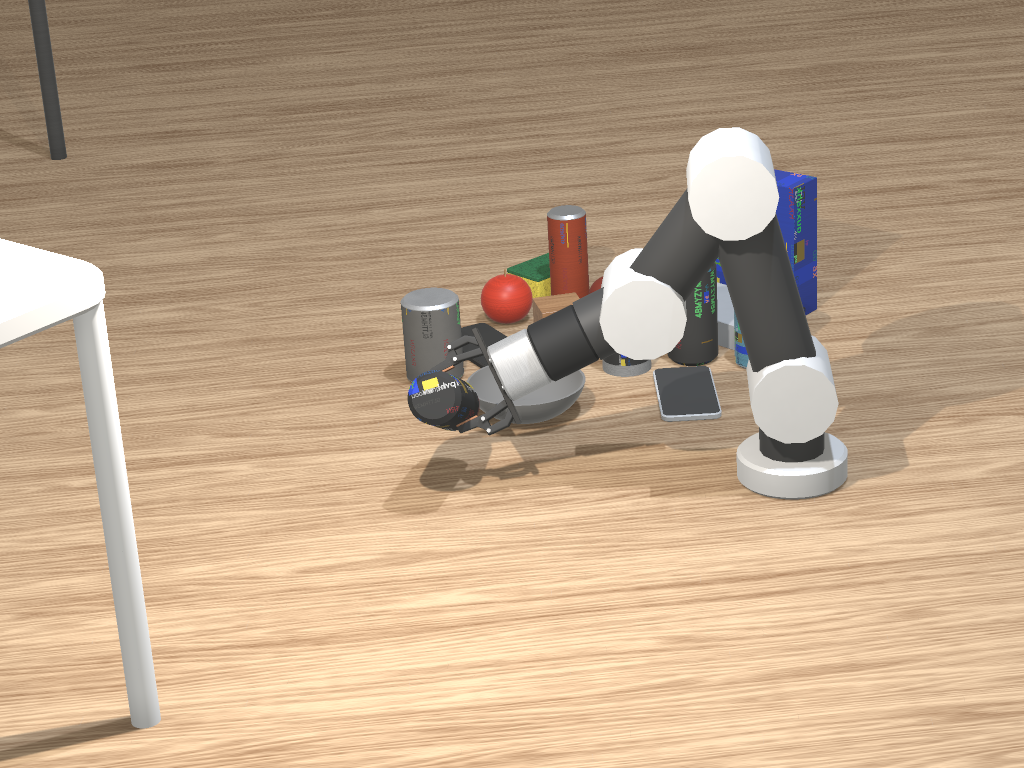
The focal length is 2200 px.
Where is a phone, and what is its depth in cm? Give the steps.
Pixel: (686, 394)
Edges: (657, 395), (715, 392)
Span in pixels = √((715 - 657)² + (395 - 392)²) = 58 px
True span ≈ 7.2 cm
Depth = focal length · true span / span in pixels = 2200 · 7.2 / 58 = 273.1 cm
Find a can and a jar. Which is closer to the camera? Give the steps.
Can: at (568, 250), depth ≈ 299.1 cm
Jar: at (442, 400), depth ≈ 242.2 cm
Compare the depths: 242.2 < 299.1
Answer: jar
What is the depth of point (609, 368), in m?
2.803
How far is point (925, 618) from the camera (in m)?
2.192
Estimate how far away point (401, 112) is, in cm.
396.6
